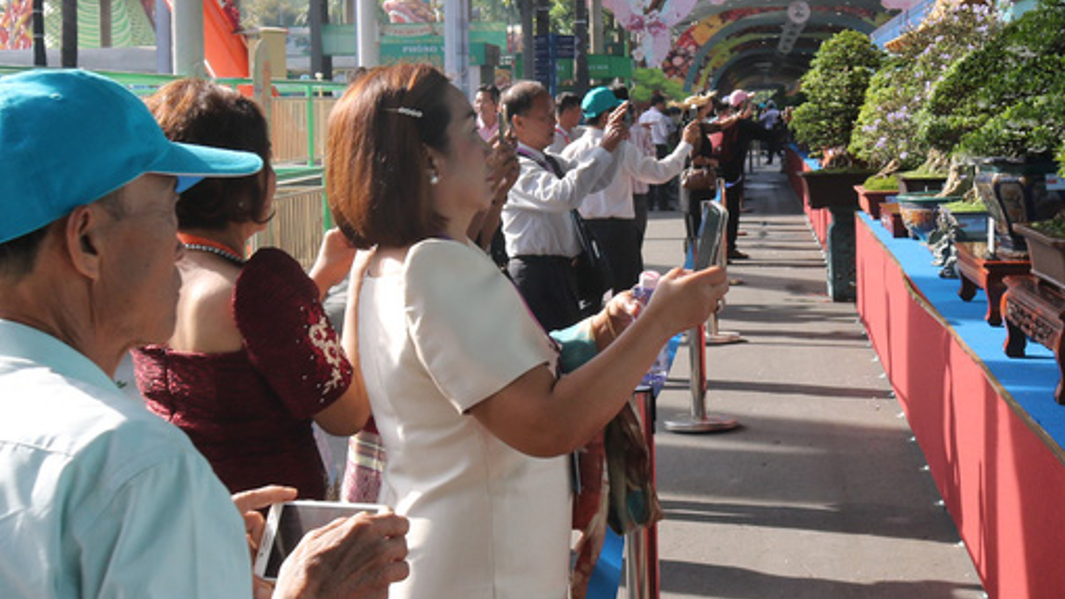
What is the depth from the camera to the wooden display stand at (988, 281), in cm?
519.5
